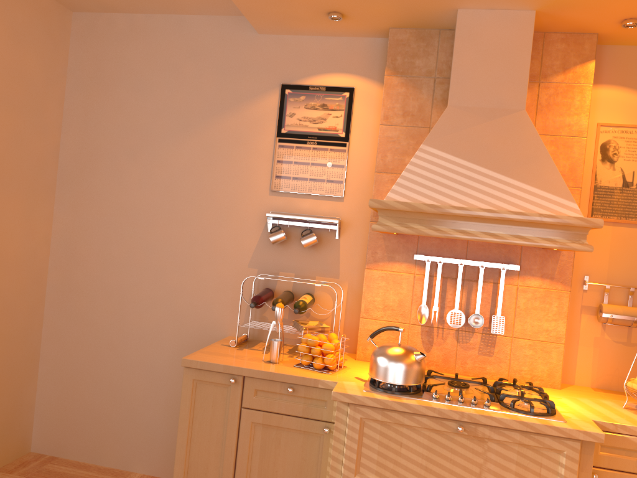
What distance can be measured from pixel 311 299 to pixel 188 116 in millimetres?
1283

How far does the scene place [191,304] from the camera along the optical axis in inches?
126

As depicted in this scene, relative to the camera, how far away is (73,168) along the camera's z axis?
3.35 m

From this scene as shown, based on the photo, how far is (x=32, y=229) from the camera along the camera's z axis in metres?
3.20

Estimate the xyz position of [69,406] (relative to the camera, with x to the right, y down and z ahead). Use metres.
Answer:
(-1.51, 1.01, 3.34)

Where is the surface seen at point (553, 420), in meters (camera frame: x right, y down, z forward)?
(0.91, 0.71, 2.15)

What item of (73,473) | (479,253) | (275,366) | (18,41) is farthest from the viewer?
(73,473)

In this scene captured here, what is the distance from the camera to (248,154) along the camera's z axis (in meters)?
3.13

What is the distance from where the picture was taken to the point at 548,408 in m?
2.19

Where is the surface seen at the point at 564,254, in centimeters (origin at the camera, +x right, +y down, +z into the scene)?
(119, 7, 266)

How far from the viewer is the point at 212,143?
10.4ft

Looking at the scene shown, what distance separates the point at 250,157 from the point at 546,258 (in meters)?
1.66

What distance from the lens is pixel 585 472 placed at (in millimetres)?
2100

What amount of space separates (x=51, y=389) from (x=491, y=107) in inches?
117

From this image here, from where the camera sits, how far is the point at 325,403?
2439 mm

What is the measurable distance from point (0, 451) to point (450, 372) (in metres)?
2.55

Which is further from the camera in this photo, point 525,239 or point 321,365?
point 321,365

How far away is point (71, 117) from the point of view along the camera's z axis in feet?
11.0

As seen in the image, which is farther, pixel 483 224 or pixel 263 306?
pixel 263 306

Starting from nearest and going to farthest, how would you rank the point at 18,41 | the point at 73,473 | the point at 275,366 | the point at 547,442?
the point at 547,442, the point at 275,366, the point at 18,41, the point at 73,473

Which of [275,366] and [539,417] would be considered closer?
[539,417]

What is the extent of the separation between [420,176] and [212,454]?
1.57 metres

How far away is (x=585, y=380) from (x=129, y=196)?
270 centimetres
